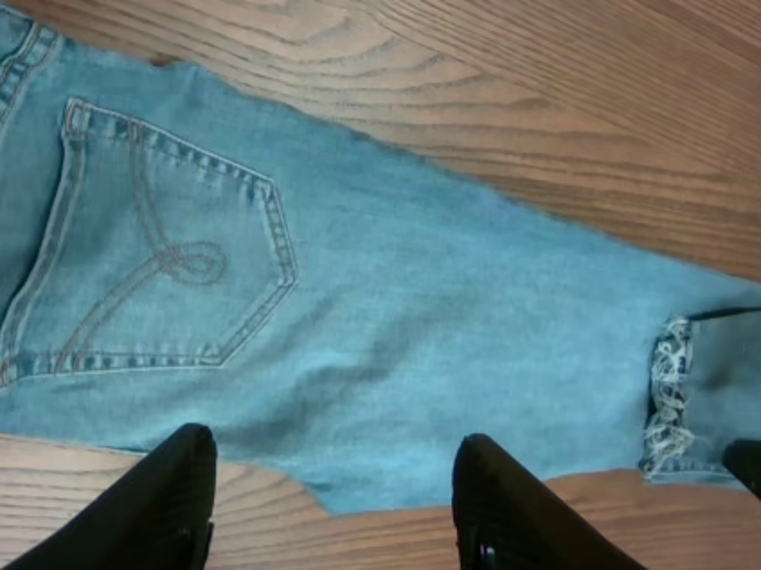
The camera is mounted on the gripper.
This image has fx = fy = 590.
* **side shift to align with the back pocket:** left by 93 mm
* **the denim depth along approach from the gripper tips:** 191 mm
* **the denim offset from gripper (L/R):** left by 121 mm
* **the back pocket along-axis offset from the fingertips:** 201 mm
